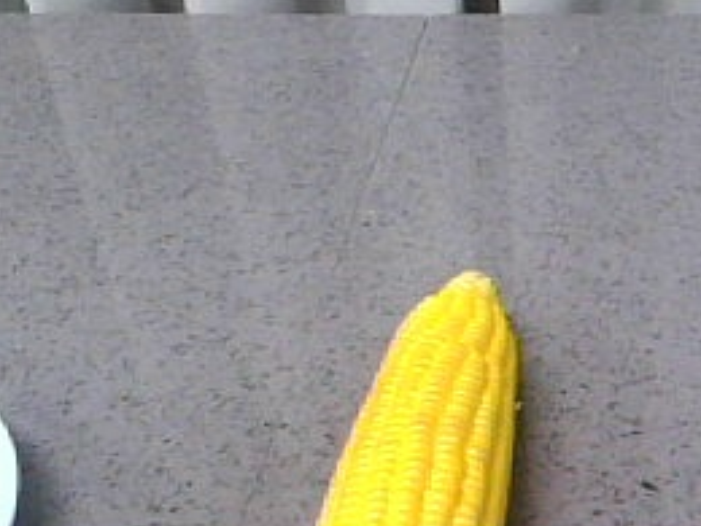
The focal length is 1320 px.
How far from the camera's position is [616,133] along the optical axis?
588 millimetres

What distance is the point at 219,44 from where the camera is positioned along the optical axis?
0.710 metres

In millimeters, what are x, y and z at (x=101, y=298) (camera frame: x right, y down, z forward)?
(-93, 13, 524)

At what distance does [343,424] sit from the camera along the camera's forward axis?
44.5 centimetres

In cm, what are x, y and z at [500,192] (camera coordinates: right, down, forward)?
(6.3, -3.0, 55.7)

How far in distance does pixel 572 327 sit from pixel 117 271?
0.183m

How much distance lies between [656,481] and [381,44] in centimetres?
35.0

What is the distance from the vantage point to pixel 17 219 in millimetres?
580

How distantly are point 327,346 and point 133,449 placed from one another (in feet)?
0.251

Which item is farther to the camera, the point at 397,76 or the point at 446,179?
the point at 397,76

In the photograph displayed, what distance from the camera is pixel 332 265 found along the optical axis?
52.4cm

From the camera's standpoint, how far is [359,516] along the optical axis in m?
0.343

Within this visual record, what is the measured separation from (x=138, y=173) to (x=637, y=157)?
219 mm

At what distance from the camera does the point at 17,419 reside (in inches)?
18.44

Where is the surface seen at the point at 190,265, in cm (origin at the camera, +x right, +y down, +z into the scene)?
(-6.2, 0.1, 53.6)

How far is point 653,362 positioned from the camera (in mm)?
452

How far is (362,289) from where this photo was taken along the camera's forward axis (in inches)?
20.07

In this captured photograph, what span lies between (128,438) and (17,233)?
0.494 ft

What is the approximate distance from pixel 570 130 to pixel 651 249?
0.338ft
